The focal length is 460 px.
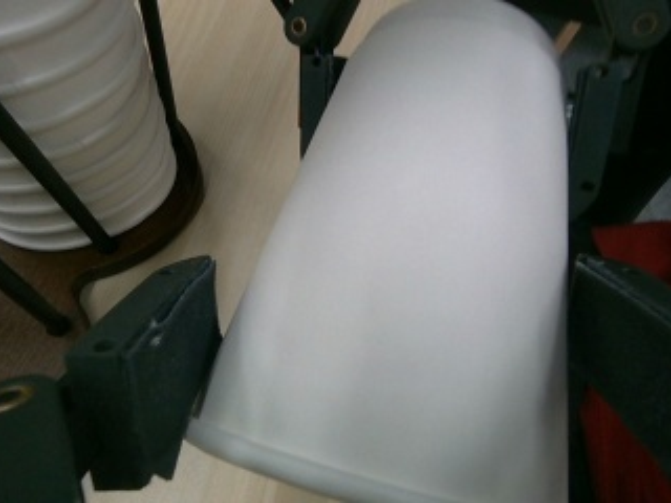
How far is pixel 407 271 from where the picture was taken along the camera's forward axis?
0.226ft

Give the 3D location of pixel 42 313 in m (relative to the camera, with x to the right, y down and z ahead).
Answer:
(-0.103, 0.022, 0.163)

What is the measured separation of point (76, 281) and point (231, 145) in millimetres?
103

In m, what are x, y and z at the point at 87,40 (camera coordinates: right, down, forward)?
(-0.072, -0.061, 0.132)

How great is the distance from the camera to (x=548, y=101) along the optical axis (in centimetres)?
10.3

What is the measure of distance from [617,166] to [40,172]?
17.75 inches

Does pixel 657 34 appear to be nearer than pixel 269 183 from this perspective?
Yes

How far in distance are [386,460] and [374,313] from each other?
2.0 centimetres

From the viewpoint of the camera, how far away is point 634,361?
71 mm

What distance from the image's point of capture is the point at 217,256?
0.215m

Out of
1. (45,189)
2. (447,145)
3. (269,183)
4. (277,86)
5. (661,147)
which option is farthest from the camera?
(661,147)

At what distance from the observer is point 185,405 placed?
0.266 ft

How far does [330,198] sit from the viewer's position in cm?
8.5

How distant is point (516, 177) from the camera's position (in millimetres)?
89

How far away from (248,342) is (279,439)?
1.6 centimetres

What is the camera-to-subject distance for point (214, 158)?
24.2 cm

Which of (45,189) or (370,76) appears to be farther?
(45,189)

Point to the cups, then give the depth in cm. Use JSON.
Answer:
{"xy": [418, 260], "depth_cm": 7.0}
